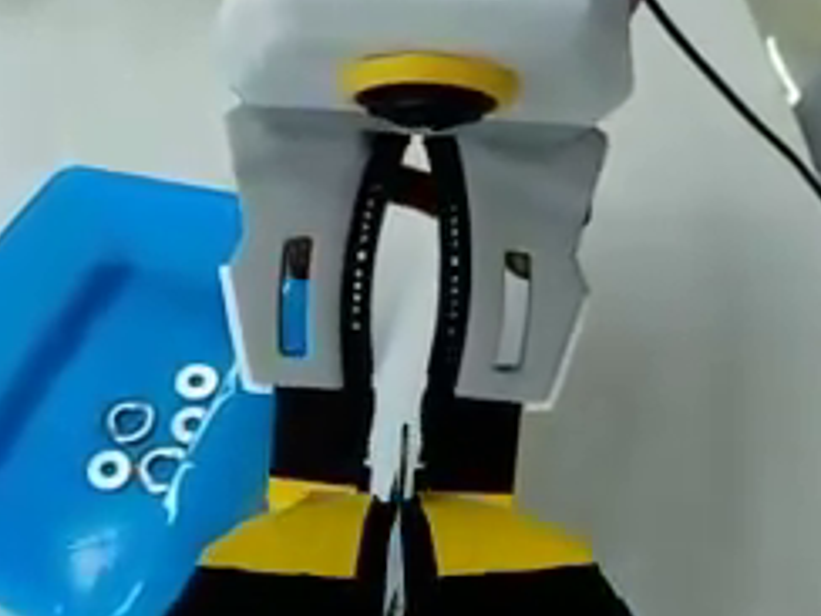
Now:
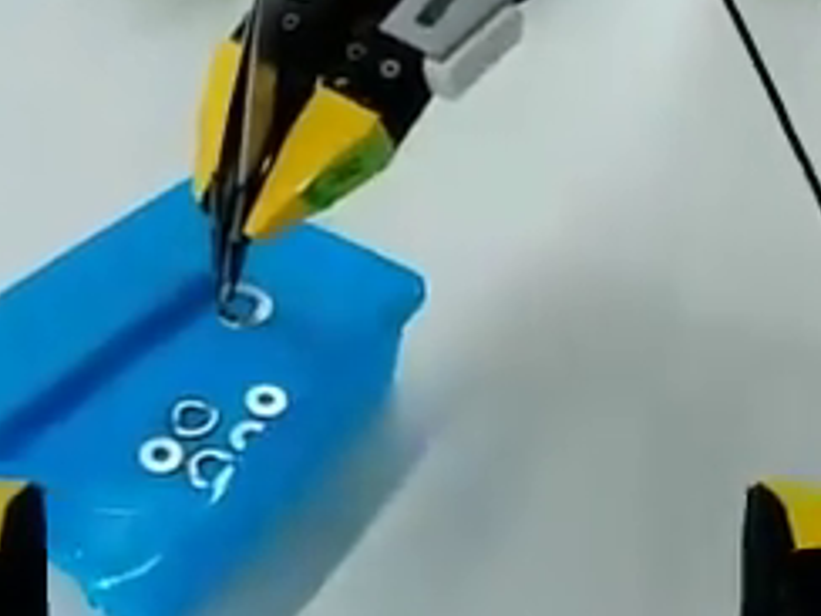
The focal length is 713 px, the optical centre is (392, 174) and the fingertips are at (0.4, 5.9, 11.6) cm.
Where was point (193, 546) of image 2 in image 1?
[166, 562]
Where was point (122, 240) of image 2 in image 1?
[11, 252]
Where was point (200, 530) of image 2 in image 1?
[168, 540]
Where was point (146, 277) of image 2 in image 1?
[43, 285]
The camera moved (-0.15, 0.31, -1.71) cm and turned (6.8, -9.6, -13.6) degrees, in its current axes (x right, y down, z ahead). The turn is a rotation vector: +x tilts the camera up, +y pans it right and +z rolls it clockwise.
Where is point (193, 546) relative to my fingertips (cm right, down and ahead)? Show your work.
In image 1: (166, 562)
Lens distortion: noticeable, but triangulation still works here
Corrected for the turn = (166, 562) rotated by (-6.8, 9.6, 13.6) degrees = (185, 603)
Disparity in y = 603 - 546 = 57 px
Pixels from centre = 603 - 174 = 429 px
Depth = (focal length * move down - pixels from centre * move ahead) / disparity = (713 * 0.31 - 429 * (-1.71)) / 57 = (221.03 - (-733.59)) / 57 = 954.62 / 57 = 16.7 cm
Right of the camera ≈ -5.4 cm
Down from the camera ≈ 9.9 cm
From the fingertips = (right, down, depth) - fingertips = (-5.4, 9.9, 16.7) - (0.4, 5.9, 11.6) = (-5.8, 4.0, 5.1) cm
Between the fingers? no
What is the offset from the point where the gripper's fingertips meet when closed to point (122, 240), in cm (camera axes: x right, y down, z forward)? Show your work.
In image 1: (11, 252)
Lens distortion: too large to triangulate
Estimated depth ≈ 28.1 cm
Right of the camera ≈ -11.2 cm
Down from the camera ≈ 2.8 cm
From the fingertips = (right, down, depth) - fingertips = (-11.2, 2.8, 28.1) - (0.4, 5.9, 11.6) = (-11.6, -3.1, 16.5) cm
Between the fingers? no
